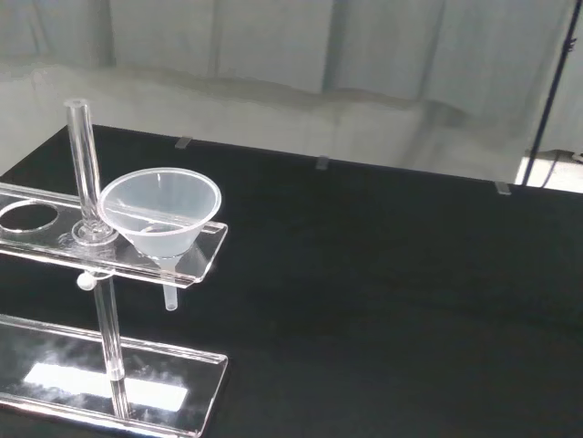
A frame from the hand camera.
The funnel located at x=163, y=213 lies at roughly 0.450 m from the camera.
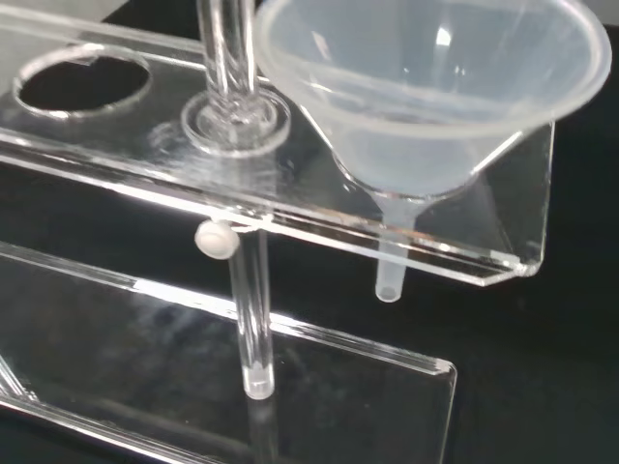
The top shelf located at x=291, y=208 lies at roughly 0.166 m from the camera.
